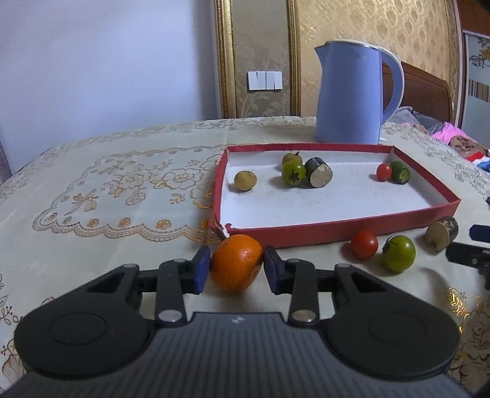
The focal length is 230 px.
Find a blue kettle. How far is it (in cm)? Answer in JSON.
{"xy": [351, 115], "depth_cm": 38.9}
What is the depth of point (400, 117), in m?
1.10
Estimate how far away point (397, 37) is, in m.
1.06
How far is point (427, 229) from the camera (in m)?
0.19
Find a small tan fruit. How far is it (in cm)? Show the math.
Location: (245, 180)
Edge pixels: (234, 180), (256, 180)
Size in pixels = 256 - 234 = 22 px
Actual size ≈ 2.9 cm
Depth = focal length · actual size / size in pixels = 230 · 2.9 / 22 = 30.3 cm
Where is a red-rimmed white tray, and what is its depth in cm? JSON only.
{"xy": [278, 214], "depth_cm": 25.4}
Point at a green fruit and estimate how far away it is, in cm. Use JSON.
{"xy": [398, 249], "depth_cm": 15.9}
